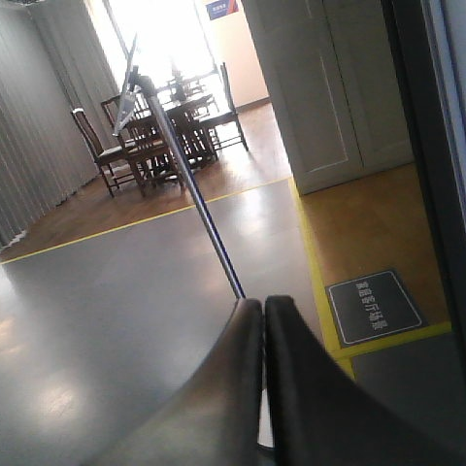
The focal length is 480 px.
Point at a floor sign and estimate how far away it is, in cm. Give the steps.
Pixel: (374, 306)
Opposite edges: (334, 317), (409, 297)
Apparent span = sqrt((409 - 334)^2 + (317 - 297)^2) = 78 px
Real span: about 29.8 cm
Distance = focal length * real span / apparent span = 480 * 29.8 / 78 = 183.4 cm
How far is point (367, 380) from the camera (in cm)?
150.5
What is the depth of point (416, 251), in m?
2.155
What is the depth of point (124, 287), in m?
2.899
